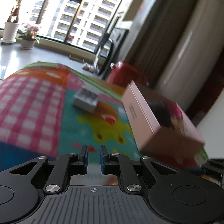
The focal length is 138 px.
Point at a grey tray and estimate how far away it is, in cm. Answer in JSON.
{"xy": [86, 101], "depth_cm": 28.5}
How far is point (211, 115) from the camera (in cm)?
61.0
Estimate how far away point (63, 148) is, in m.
0.187
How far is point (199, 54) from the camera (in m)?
0.666
